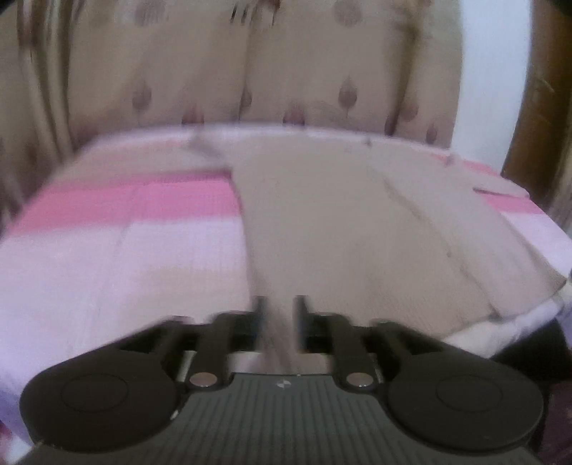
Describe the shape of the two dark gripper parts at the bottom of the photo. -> They are wide and rounded at their bases, with narrower parts reaching inward.
What's the camera depth reading for the pink-and-white striped sheet seen at (118, 250)? -> about 0.242 m
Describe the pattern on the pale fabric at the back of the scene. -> It has rows of small, dark, rounded motifs.
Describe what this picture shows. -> A beige cloth lies spread over a pink and white surface, with patterned pale fabric hanging behind it and a dark gripper blurred in the foreground.
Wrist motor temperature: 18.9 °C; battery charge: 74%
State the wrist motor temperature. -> 18.9 °C
The spot at (334, 60) is how far from the camera? -> about 0.523 m
Please tell me the depth of the point seen at (286, 72) as seen from the camera. -> about 0.529 m
